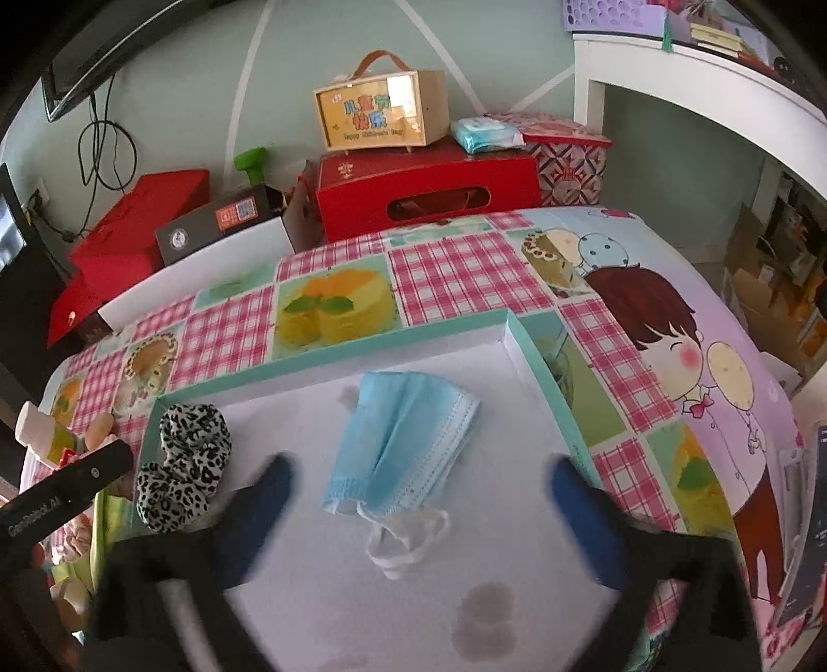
In a horizontally flipped copy of this photo, is the blue face mask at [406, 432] to the left or right of the black-and-white spotted scrunchie?
left
Within the frame, could more equal-width items be lined up side by side to the right of the black-and-white spotted scrunchie than to its left?
yes
